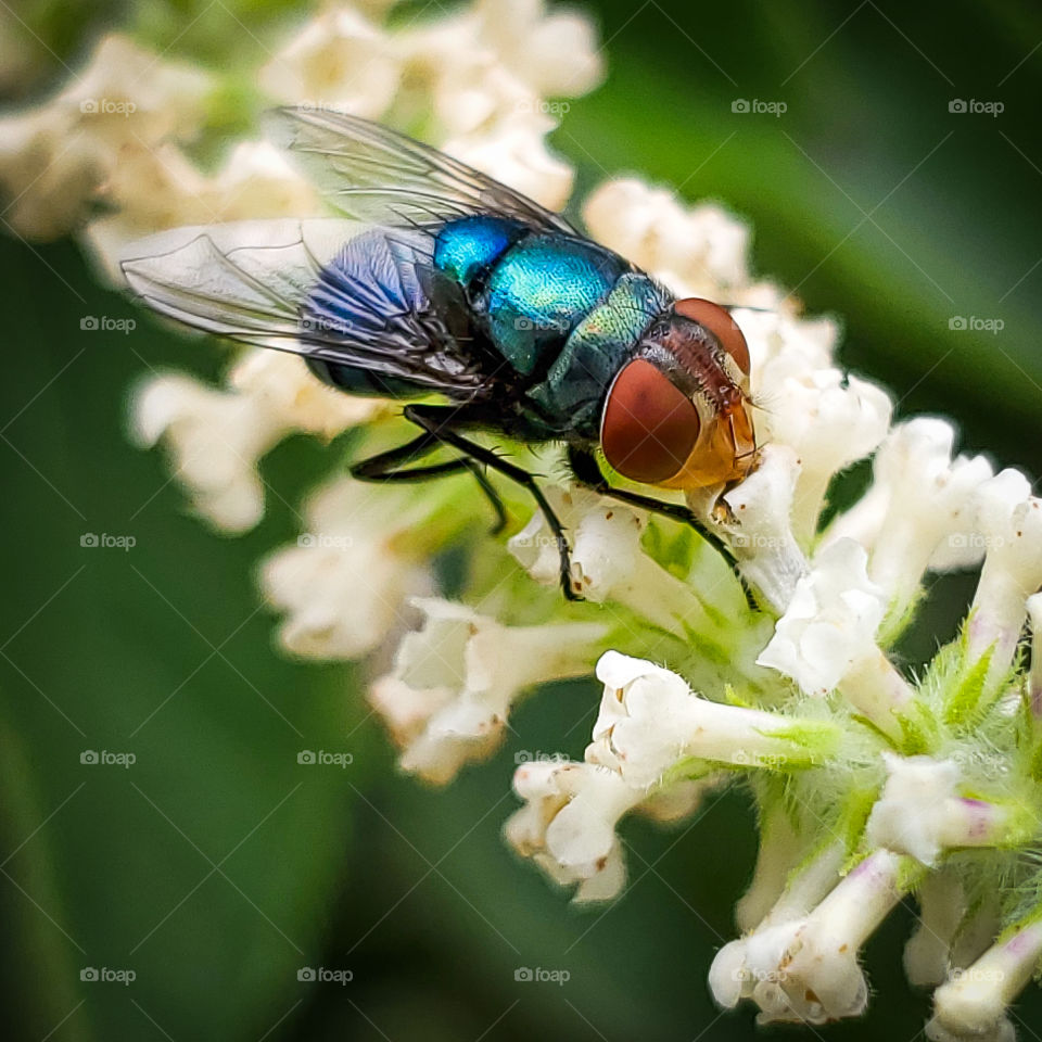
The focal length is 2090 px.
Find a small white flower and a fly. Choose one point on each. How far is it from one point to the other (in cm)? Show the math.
Small white flower: pixel (239, 428), depth ≈ 3.6 cm
Fly: pixel (470, 321), depth ≈ 3.5 cm
Difference in the image plane ≈ 0.4 cm
Depth difference = 3.6 - 3.5 = 0.1 cm
Total distance = √(difference in the image plane² + depth difference²) = √(0.4² + 0.1²) = 0.4 cm
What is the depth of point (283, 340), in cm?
3.6
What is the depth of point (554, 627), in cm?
3.5
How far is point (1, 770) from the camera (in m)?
0.041
